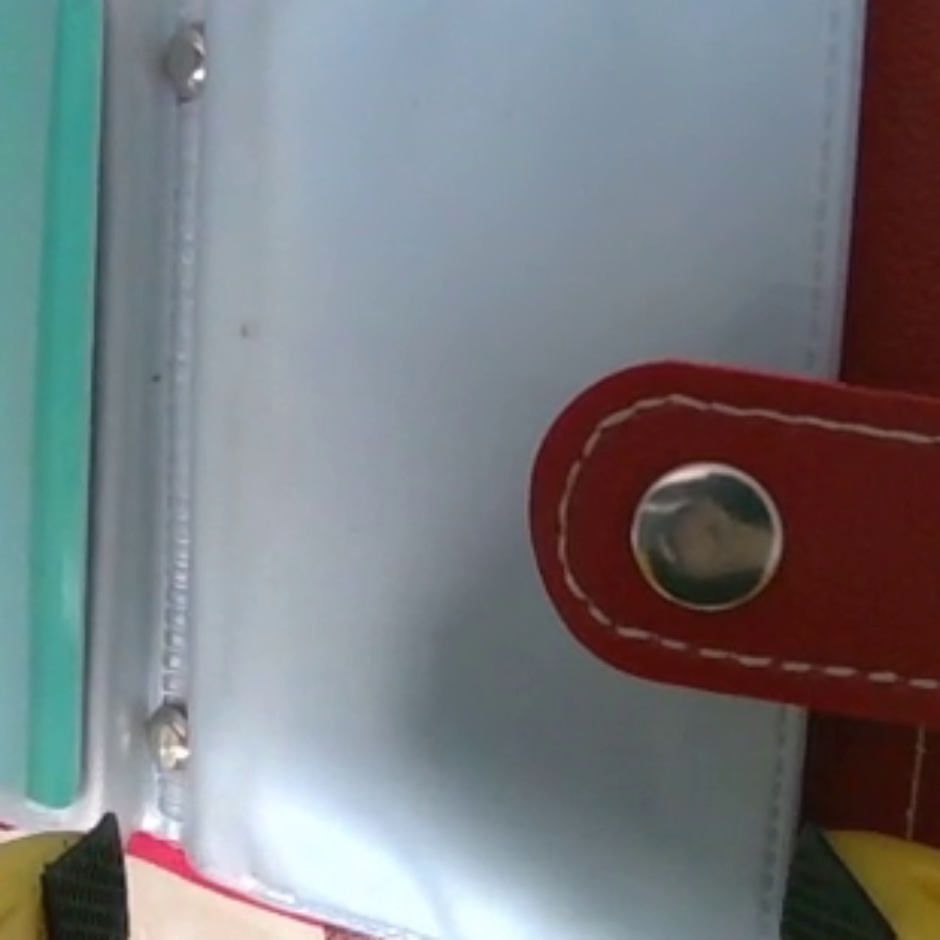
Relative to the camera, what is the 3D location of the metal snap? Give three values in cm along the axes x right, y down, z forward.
[1.9, 0.7, 8.7]
